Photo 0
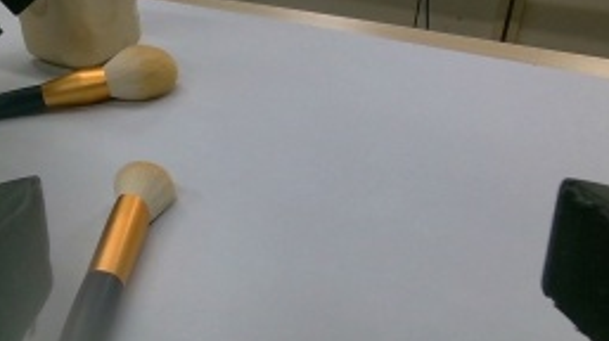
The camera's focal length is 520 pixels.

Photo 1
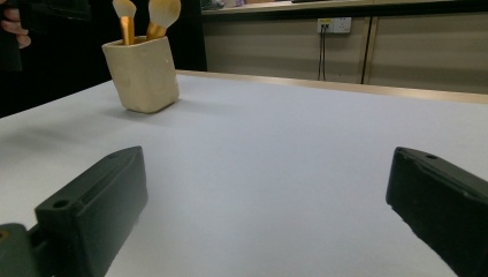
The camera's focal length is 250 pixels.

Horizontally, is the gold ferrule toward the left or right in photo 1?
Left
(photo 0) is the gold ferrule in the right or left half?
Left
